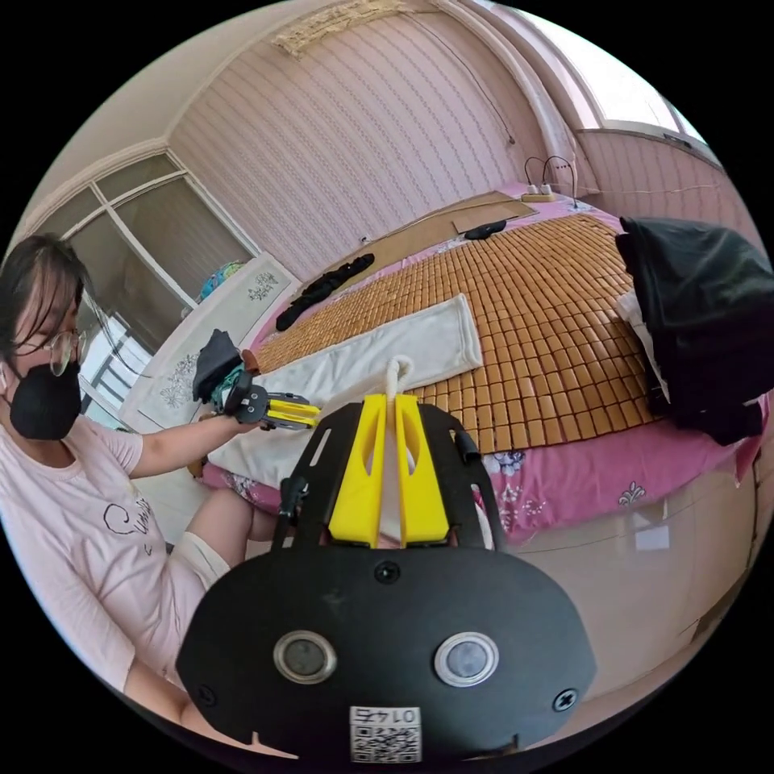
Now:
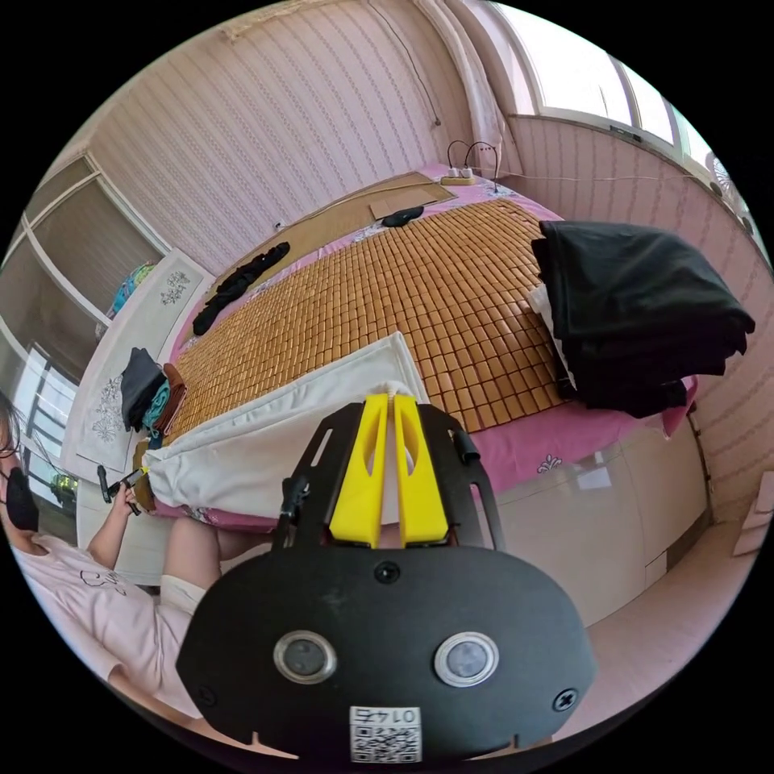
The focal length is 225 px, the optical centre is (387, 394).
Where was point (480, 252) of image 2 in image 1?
[565, 262]
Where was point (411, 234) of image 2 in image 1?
[494, 245]
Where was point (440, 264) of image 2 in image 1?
[524, 272]
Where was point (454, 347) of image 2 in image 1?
[538, 352]
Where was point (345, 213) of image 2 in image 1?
[429, 228]
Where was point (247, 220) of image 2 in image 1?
[334, 232]
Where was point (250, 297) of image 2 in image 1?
[333, 300]
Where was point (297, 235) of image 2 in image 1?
[382, 248]
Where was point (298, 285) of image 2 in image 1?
[381, 290]
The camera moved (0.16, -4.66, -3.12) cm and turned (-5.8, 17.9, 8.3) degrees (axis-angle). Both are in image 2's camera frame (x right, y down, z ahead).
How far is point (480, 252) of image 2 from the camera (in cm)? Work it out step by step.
Same point in image 1: (565, 262)
Lens distortion: too large to triangulate
Depth ≈ 51.0 cm
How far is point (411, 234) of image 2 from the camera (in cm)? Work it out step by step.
Same point in image 1: (494, 245)
Lens distortion: too large to triangulate
Depth ≈ 66.4 cm
